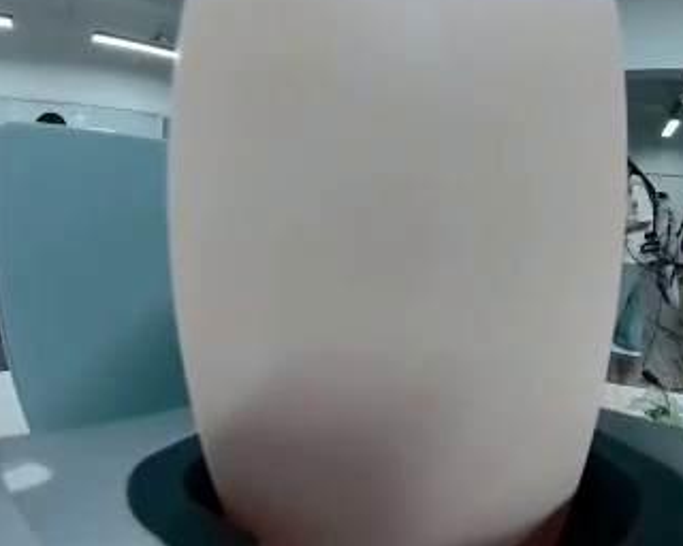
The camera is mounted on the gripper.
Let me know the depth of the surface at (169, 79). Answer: 4.28 m.
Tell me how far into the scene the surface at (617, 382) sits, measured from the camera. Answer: 1.53 m.
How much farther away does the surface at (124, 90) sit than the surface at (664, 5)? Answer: 2.90 m.
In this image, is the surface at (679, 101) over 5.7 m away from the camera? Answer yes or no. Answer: No.
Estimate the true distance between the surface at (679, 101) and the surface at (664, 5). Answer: 2.70 m.
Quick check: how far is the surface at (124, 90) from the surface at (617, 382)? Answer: 6.35 m.
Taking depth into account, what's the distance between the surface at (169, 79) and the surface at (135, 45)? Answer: 1.39 m.
